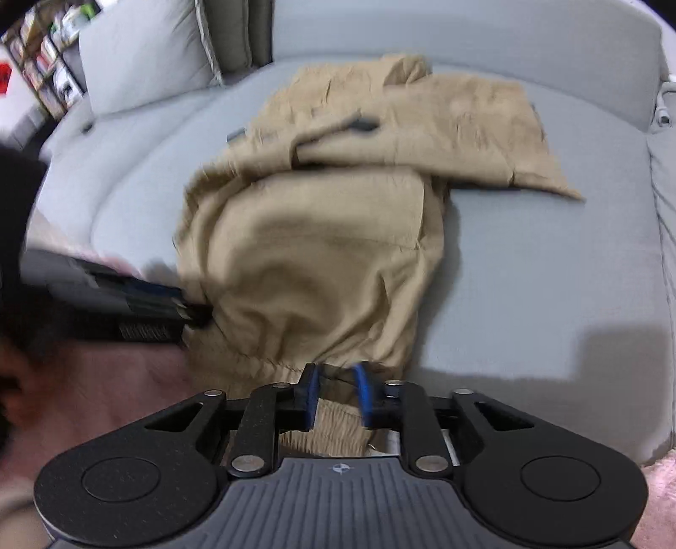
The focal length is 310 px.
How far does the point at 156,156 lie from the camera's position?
1.571ft

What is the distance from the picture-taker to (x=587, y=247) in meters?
0.226

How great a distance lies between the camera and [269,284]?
8.11 inches

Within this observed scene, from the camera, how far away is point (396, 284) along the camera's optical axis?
0.196m

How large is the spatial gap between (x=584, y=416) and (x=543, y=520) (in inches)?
7.71

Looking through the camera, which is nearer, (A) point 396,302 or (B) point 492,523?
(B) point 492,523

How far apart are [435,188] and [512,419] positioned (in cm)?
21.6

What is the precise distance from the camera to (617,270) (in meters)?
0.210

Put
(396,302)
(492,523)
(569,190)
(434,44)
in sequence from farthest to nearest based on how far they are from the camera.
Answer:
(434,44)
(569,190)
(396,302)
(492,523)

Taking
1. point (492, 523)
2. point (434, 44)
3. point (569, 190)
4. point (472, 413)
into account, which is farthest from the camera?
point (434, 44)

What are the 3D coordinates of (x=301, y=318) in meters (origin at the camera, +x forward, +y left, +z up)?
(0.199, 0.028, -0.016)

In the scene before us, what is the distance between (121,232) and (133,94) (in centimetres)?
61.3

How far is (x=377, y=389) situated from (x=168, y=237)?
337 millimetres

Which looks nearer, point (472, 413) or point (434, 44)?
point (472, 413)

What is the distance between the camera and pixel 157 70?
0.537 meters

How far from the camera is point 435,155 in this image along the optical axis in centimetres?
24.7

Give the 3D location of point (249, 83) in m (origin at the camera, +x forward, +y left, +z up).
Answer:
(0.567, 0.213, 0.464)

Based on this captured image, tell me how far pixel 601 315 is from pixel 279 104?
50.3 centimetres

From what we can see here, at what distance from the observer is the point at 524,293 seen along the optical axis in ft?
0.713

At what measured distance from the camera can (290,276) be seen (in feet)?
0.672

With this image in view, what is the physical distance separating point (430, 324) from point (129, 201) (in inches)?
19.25

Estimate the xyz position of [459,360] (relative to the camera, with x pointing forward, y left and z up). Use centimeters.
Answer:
(20.4, -7.8, -4.6)

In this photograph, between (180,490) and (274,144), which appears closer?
(180,490)
